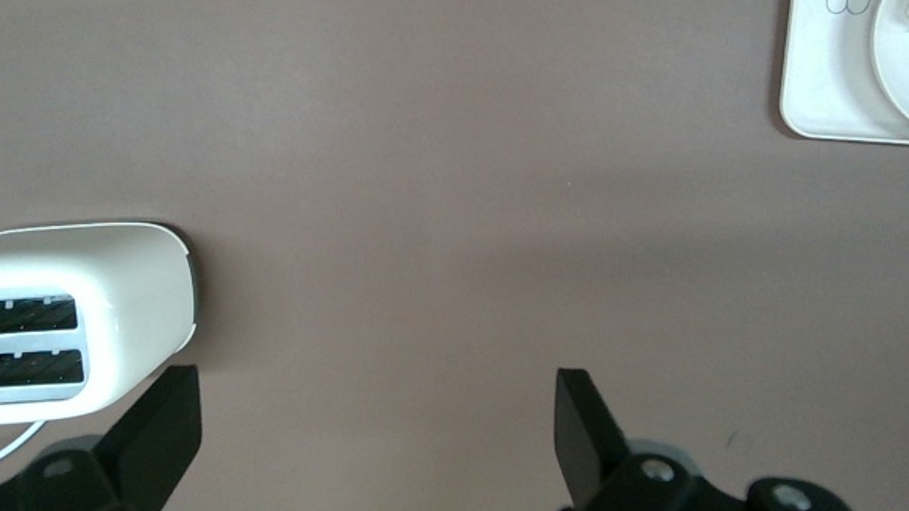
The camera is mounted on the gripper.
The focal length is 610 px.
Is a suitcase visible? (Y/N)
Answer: N
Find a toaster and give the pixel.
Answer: (45, 318)
